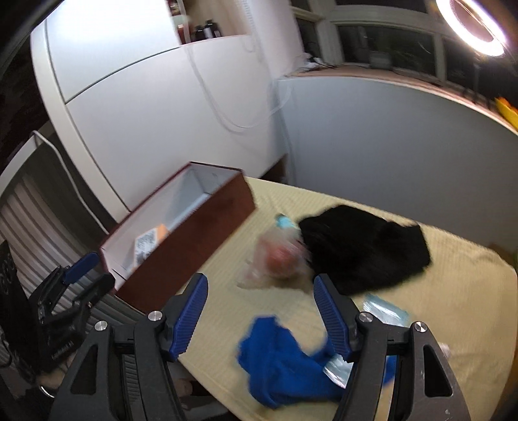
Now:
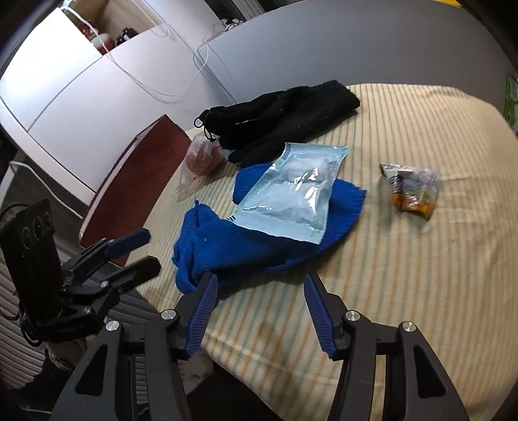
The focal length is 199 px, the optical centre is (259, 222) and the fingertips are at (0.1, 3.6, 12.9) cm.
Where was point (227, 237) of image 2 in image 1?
[313, 378]
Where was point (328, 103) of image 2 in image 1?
[409, 258]
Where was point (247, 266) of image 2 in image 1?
[319, 398]
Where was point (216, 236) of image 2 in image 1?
[302, 372]
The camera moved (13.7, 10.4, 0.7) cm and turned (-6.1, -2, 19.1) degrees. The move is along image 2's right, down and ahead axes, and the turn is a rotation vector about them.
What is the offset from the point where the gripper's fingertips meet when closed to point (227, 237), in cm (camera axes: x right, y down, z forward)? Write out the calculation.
Same point in image 1: (313, 378)
Lens distortion: too large to triangulate
Estimated depth ≈ 16.3 cm
Right of the camera = (x − centre x) × depth / focal length = (227 − 259) × 16.3 / 199 = -2.6 cm
Down from the camera = (y − centre y) × depth / focal length = (237 − 222) × 16.3 / 199 = 1.2 cm
Offset = (right, down, depth) − fingertips = (-2.6, 1.2, 16.3) − (0.1, 3.6, 12.9) = (-2.7, -2.4, 3.4) cm
Would closing now pinch that exact spot? no
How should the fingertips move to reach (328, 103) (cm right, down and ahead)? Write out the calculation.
Same point in image 1: (409, 258)
Lens distortion: too large to triangulate
Estimated depth ≈ 21.0 cm
Right of the camera ≈ 8.7 cm
Down from the camera ≈ -15.1 cm
Offset = (right, down, depth) − fingertips = (8.7, -15.1, 21.0) − (0.1, 3.6, 12.9) = (8.6, -18.7, 8.1) cm
Would closing now pinch that exact spot? no
